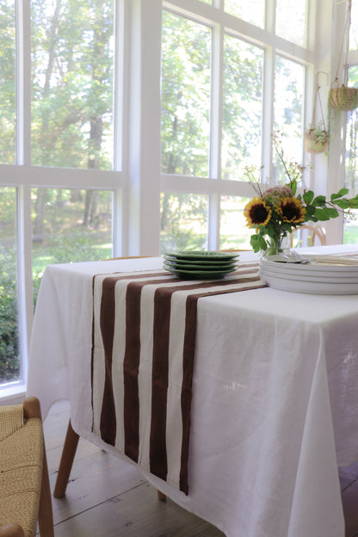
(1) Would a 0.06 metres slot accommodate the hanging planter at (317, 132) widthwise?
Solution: No.
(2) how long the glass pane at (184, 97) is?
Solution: 0.72 metres end to end.
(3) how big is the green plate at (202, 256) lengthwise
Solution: I'd put the green plate at (202, 256) at 0.20 metres.
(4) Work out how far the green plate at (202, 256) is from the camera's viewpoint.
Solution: 2.21 metres from the camera.
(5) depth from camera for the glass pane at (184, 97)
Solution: Its depth is about 3.67 metres.
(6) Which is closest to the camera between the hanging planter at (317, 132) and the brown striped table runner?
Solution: Pretty sure it's the brown striped table runner.
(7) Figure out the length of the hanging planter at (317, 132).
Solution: About 0.38 metres, I think.
